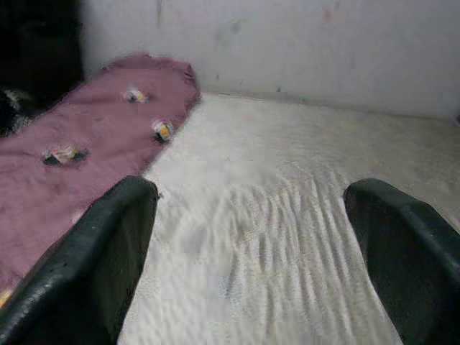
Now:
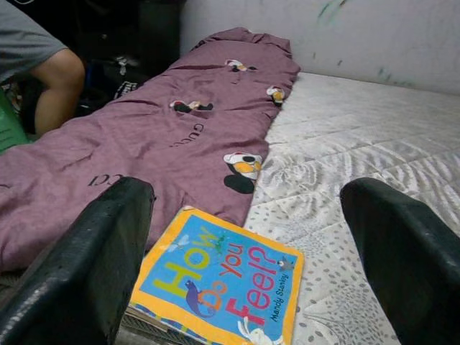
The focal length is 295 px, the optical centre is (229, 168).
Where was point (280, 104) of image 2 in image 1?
[167, 140]
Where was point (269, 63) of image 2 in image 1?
[168, 90]
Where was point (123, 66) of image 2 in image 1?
[13, 99]
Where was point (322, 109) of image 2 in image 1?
[209, 140]
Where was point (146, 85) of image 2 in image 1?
[28, 127]
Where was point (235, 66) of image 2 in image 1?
[132, 96]
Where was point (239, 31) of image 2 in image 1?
[140, 55]
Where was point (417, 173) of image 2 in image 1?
[272, 208]
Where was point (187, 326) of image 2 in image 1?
out of view
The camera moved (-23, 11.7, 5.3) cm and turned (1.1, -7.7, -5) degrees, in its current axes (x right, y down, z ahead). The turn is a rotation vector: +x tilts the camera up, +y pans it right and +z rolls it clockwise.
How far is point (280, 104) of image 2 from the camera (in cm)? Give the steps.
In image 1: (167, 140)
Lens distortion: small
Without the rotation = (167, 140) rotated by (-1.1, 7.7, 5) degrees = (210, 143)
Disparity in x = 210 - 280 = -70 px
Pixels from centre = 210 - 229 = -19 px
Depth = (focal length * move right - pixels from centre * move ahead) / disparity = (295 * (-23) - (-19) * 5.3) / (-70) = (-6785 - (-100.7)) / (-70) = -6684.3 / (-70) = 95.5 cm
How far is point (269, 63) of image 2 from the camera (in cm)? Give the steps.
In image 1: (168, 90)
Lens distortion: small
Without the rotation = (168, 90) rotated by (-1.1, 7.7, 5) degrees = (215, 94)
Disparity in x = 215 - 269 = -54 px
Pixels from centre = 215 - 229 = -14 px
Depth = (focal length * move right - pixels from centre * move ahead) / disparity = (295 * (-23) - (-14) * 5.3) / (-54) = (-6785 - (-74.2)) / (-54) = -6710.8 / (-54) = 124.3 cm
